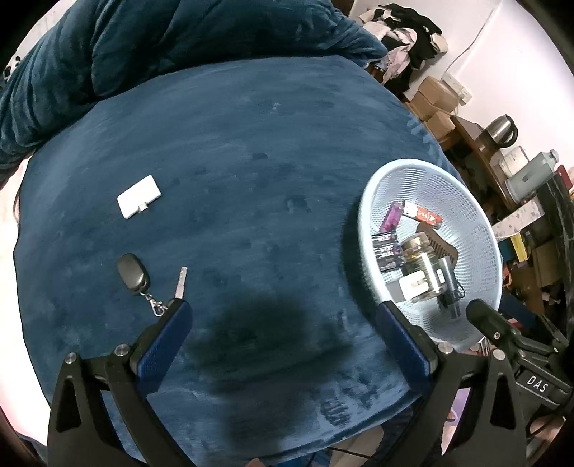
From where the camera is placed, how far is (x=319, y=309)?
0.24m

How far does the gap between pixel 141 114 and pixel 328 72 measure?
0.49 metres

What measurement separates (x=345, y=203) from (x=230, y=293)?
194mm

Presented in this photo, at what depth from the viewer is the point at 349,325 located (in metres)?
0.24

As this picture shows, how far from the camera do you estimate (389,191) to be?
0.28 metres

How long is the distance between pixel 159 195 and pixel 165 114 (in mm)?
210

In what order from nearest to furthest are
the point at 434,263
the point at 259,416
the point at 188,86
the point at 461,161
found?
the point at 259,416 → the point at 434,263 → the point at 188,86 → the point at 461,161

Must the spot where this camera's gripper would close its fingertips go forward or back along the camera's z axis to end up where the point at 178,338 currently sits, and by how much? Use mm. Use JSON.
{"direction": "back", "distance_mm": 42}

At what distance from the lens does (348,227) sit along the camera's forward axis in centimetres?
28.5

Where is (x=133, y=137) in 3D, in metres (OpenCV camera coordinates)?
(-0.289, -0.196, 0.312)

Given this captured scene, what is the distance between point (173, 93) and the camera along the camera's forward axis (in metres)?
0.37

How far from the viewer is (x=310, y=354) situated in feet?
0.72

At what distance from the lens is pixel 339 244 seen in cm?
27.4

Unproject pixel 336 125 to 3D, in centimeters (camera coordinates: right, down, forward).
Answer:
(9.7, -22.2, 37.7)

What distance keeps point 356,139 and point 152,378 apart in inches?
16.89

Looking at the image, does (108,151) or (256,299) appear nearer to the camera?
(256,299)

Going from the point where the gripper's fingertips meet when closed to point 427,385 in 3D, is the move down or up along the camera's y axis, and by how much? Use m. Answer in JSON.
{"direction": "down", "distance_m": 0.017}

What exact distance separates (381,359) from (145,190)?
386 millimetres

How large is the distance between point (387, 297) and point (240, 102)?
1.380ft

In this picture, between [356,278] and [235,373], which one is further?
[356,278]

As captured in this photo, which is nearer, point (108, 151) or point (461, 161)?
point (108, 151)

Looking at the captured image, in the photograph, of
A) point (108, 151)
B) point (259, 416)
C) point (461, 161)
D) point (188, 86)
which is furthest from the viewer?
point (461, 161)

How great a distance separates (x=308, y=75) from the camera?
45.2cm

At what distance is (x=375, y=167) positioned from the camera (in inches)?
13.34

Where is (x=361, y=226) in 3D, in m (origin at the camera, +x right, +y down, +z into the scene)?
(0.074, -0.014, 0.208)

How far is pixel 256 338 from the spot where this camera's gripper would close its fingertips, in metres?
0.12

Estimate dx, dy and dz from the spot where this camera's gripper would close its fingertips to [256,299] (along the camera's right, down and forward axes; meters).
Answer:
(-0.032, 0.030, 0.108)
